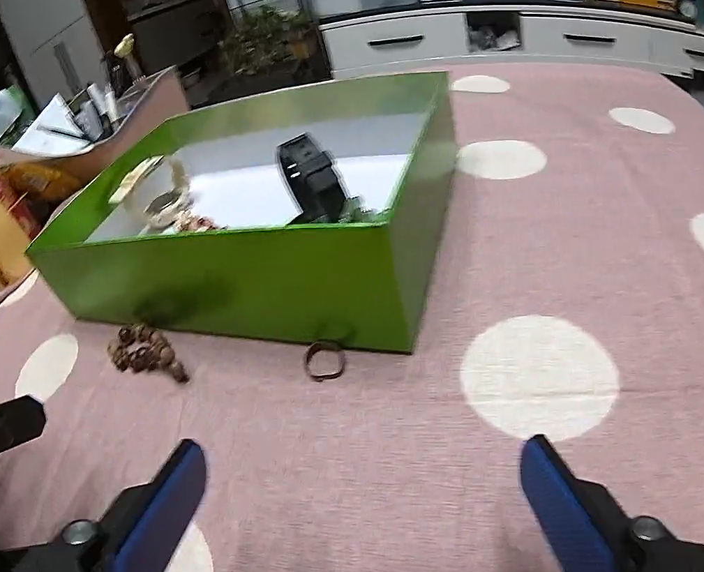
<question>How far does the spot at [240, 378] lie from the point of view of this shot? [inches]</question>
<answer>8.4 in</answer>
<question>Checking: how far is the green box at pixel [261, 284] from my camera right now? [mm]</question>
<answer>195 mm</answer>
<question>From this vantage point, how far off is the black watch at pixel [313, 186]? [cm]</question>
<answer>24.5 cm</answer>
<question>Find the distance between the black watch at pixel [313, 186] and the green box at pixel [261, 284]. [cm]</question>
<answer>7.9 cm</answer>
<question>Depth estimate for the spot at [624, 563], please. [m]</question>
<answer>0.055 m</answer>
